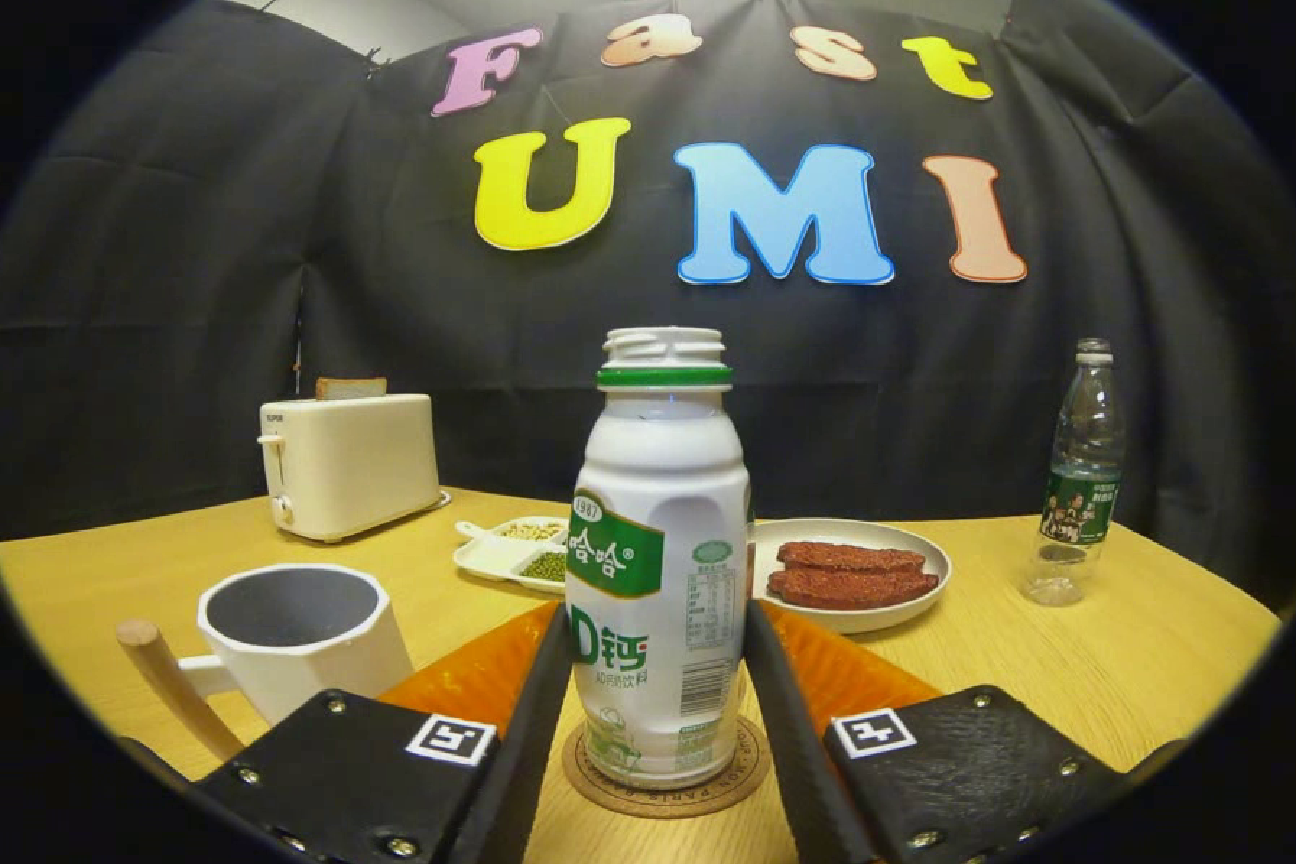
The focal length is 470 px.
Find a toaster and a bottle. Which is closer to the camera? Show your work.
Toaster: at (348, 450), depth ≈ 47.9 cm
Bottle: at (656, 561), depth ≈ 10.9 cm
Compare the depths: 10.9 < 47.9
Answer: bottle
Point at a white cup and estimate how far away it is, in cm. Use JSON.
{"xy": [296, 623], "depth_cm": 13.4}
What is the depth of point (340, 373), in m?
0.915
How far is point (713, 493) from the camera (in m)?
0.112
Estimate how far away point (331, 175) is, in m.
0.891
